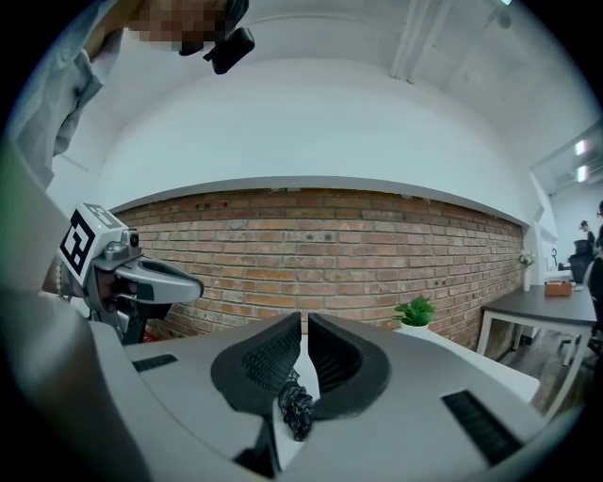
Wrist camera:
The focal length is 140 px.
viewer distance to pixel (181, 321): 0.609m
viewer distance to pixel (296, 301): 0.622m
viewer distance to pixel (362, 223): 0.674m
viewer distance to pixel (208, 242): 0.683m
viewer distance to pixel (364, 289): 0.622m
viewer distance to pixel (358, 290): 0.622m
